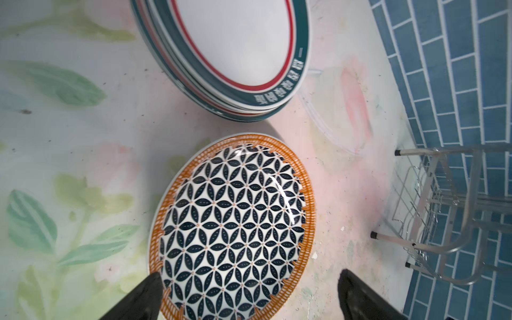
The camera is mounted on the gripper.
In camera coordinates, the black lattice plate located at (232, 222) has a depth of 21.2 cm.
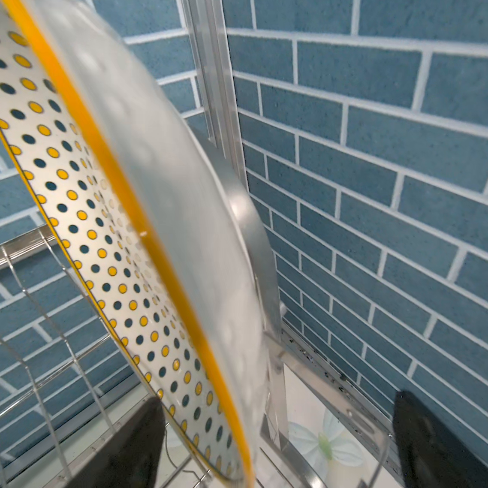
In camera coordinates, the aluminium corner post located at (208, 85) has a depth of 37.4 cm.
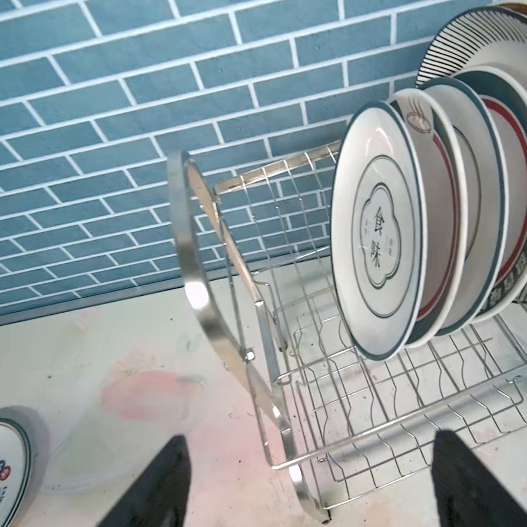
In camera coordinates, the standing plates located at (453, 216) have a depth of 23.4 cm.
